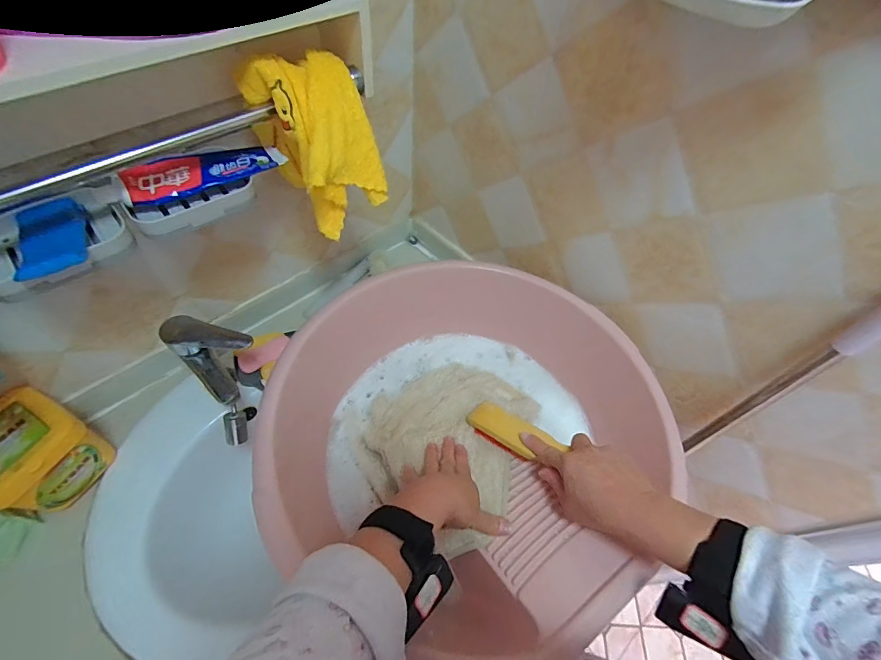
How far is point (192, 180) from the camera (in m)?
0.429
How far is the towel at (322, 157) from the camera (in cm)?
46.3
